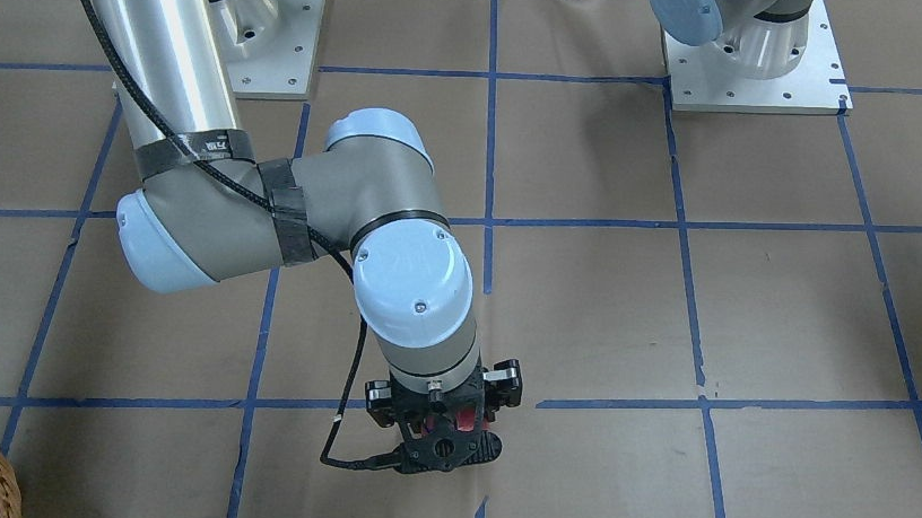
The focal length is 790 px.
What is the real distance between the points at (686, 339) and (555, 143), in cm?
32.0
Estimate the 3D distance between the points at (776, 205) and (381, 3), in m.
0.638
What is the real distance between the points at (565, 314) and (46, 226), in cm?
62.8
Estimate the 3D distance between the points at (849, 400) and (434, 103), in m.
0.639
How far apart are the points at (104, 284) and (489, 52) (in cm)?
57.7
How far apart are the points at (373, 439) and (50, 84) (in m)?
0.683
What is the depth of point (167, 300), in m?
0.900
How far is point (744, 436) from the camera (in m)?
0.849
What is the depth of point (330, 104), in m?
1.047
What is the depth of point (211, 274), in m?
0.567
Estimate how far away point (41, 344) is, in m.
0.863
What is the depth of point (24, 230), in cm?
93.8
